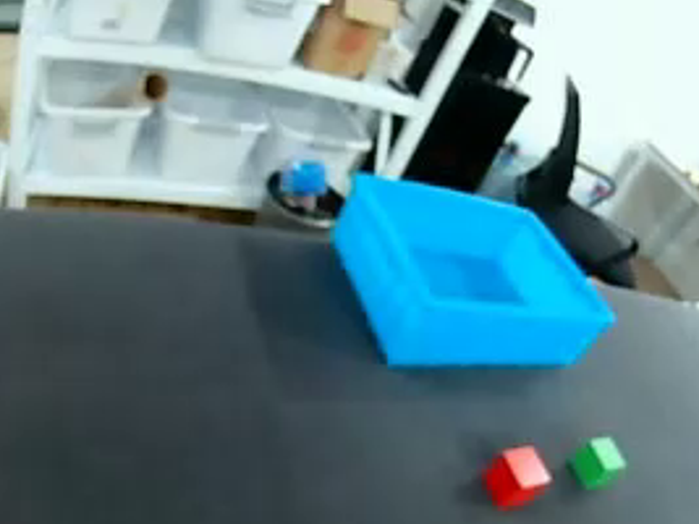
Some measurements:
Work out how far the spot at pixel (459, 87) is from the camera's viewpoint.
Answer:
174 centimetres.
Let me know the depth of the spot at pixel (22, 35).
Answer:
111 centimetres.
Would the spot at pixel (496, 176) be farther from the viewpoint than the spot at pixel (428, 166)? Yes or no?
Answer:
Yes.
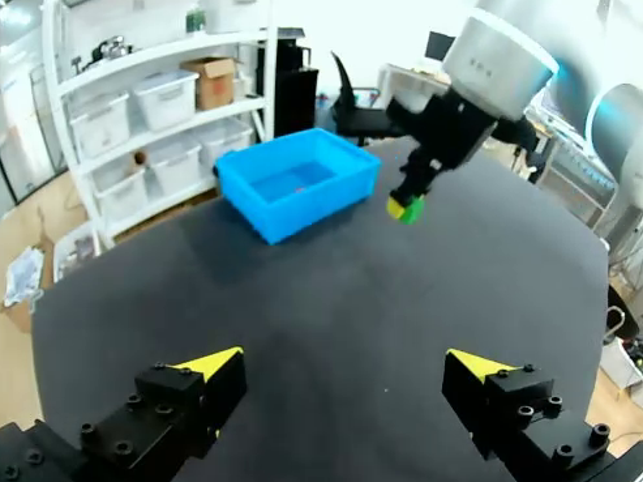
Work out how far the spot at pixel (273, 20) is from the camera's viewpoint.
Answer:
108 centimetres.
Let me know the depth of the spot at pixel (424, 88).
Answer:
271 centimetres.
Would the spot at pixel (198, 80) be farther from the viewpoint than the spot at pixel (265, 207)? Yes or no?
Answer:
Yes.
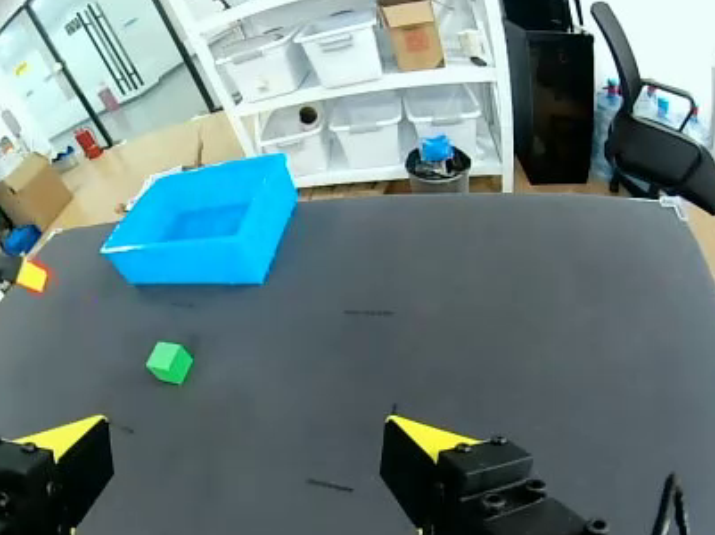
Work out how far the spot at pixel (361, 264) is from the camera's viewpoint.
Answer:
40 centimetres.
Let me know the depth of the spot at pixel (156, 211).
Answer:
50 centimetres.
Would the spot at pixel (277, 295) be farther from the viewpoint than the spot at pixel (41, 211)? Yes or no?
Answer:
No.
